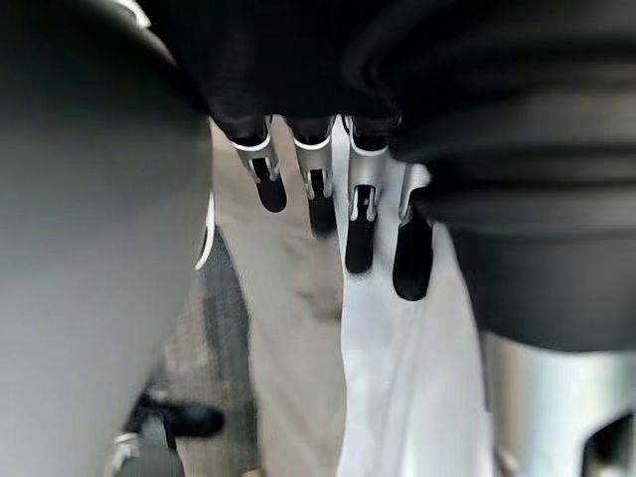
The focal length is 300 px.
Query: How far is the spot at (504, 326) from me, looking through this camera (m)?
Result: Somewhere near 0.062 m.
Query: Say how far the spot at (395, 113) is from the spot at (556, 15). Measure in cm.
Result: It comes to 3.3 cm.
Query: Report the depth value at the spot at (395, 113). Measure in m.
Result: 0.069 m, roughly.
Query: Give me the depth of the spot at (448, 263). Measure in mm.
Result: Looks like 135 mm.
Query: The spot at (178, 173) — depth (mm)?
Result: 86 mm.
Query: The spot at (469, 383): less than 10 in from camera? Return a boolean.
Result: True
